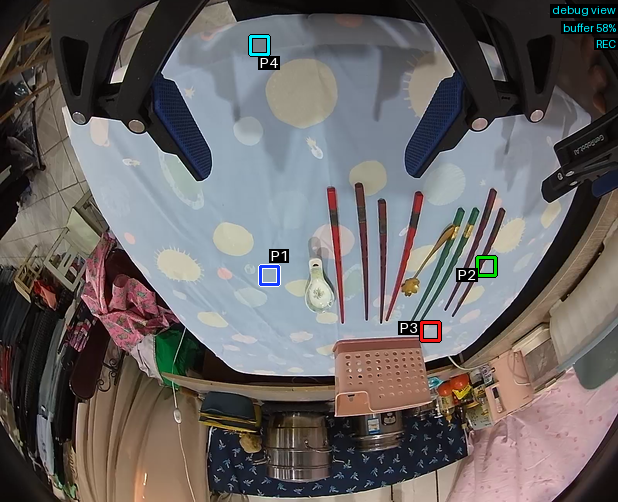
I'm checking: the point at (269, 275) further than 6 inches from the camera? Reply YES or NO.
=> YES
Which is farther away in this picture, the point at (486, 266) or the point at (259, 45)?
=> point at (486, 266)
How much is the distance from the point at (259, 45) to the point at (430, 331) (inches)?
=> 20.5
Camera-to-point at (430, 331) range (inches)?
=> 16.4
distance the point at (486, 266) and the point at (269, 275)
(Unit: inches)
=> 12.4
